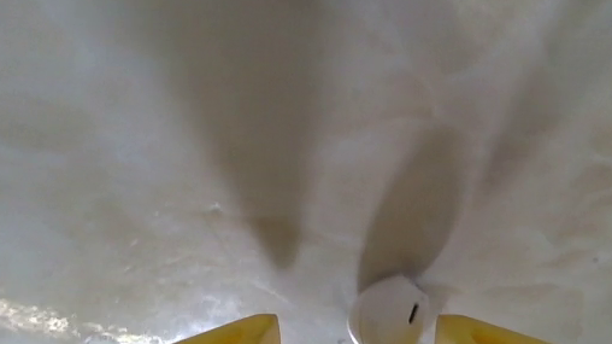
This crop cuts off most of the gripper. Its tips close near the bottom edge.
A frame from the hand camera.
The distance from the fingertips to the white bud is 7 millimetres.
